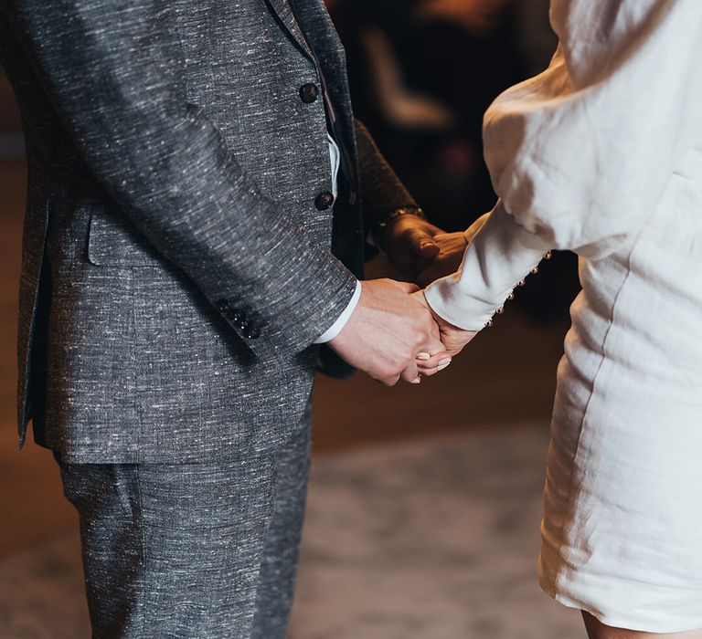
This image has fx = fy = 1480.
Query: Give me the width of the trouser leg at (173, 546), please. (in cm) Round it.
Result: Approximately 22 centimetres.
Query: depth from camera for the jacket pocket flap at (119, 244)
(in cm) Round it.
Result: 170 centimetres, roughly.
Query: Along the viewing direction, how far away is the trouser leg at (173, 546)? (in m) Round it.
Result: Somewhere near 1.75 metres.
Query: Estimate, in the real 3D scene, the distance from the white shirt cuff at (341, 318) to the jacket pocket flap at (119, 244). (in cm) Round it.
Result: ~27 centimetres
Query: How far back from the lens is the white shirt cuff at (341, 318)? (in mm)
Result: Somewhere near 1728 millimetres.
